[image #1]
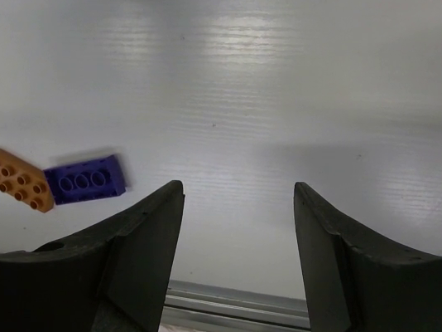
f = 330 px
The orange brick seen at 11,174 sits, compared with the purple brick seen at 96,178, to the left in the photo.
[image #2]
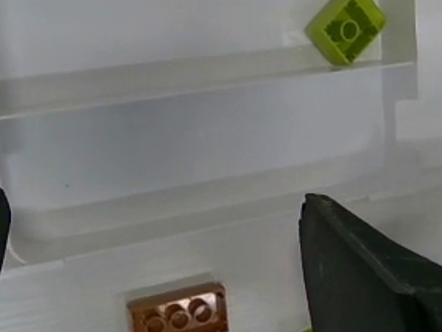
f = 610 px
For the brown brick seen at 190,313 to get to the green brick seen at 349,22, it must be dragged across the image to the right.
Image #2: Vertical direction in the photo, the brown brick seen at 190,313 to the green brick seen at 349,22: up.
